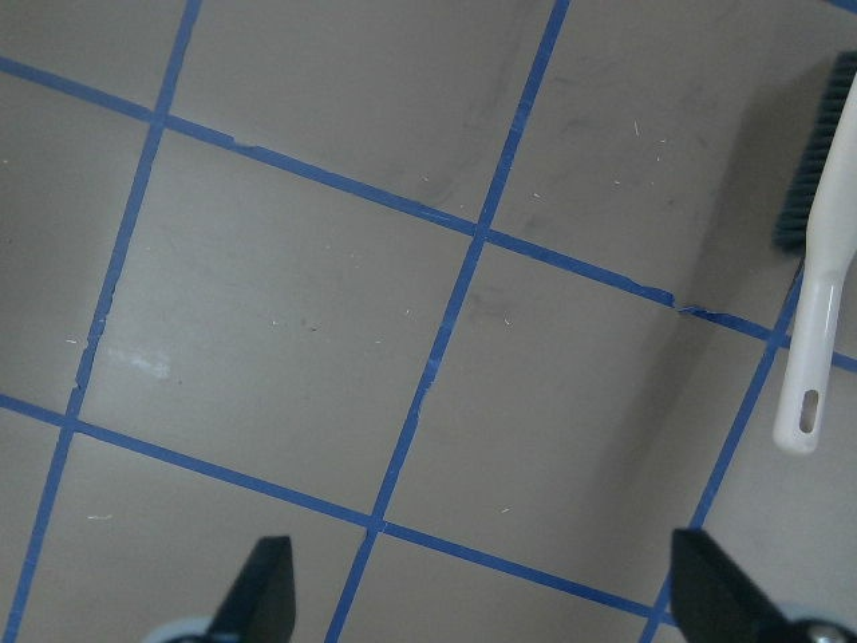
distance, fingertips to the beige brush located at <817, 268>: 353 millimetres
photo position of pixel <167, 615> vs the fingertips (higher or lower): lower
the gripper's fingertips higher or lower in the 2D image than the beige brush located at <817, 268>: lower
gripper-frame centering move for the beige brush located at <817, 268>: right by 237 millimetres and up by 68 millimetres
